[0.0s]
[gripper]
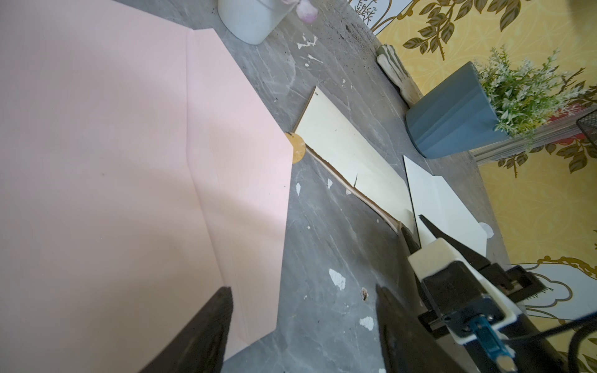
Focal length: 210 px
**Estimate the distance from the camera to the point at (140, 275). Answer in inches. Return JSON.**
{"estimate_in": 4.1}

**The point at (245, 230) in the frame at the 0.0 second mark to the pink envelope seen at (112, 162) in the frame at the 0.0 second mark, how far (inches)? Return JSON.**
{"estimate_in": 3.2}

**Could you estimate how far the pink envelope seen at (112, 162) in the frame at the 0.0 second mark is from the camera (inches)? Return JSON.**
{"estimate_in": 4.4}

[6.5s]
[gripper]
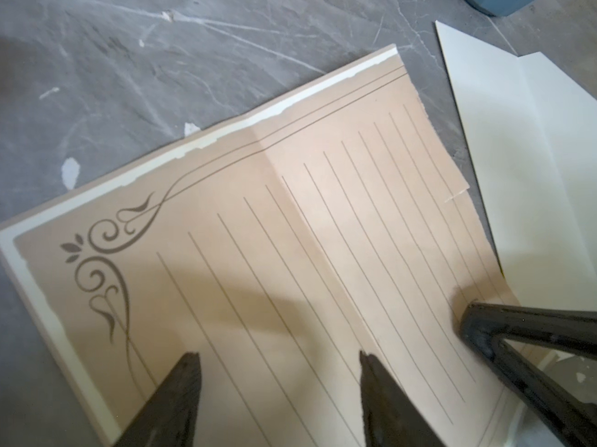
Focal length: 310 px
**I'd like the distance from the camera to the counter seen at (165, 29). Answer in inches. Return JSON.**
{"estimate_in": 4.7}

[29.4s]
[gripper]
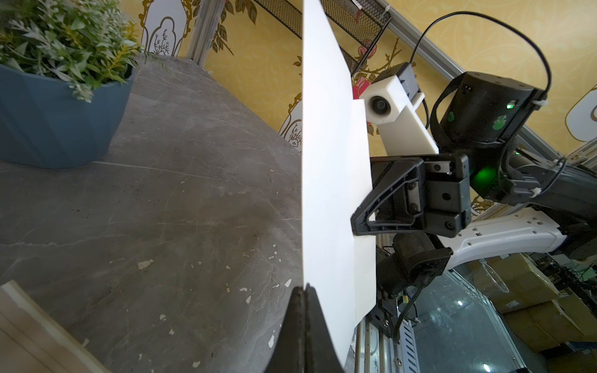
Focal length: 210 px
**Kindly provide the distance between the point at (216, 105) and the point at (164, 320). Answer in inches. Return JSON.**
{"estimate_in": 19.1}

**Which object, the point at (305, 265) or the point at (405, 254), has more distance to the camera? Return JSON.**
{"estimate": "point at (405, 254)"}

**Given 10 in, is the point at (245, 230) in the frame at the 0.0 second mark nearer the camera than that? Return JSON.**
{"estimate": true}

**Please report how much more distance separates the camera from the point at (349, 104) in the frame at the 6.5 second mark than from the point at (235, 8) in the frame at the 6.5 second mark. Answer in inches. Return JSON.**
{"estimate_in": 0.9}

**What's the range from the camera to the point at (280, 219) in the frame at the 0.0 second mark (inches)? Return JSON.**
{"estimate_in": 5.9}

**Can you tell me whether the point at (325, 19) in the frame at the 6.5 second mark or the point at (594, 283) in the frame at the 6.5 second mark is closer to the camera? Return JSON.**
{"estimate": "point at (325, 19) in the frame at the 6.5 second mark"}

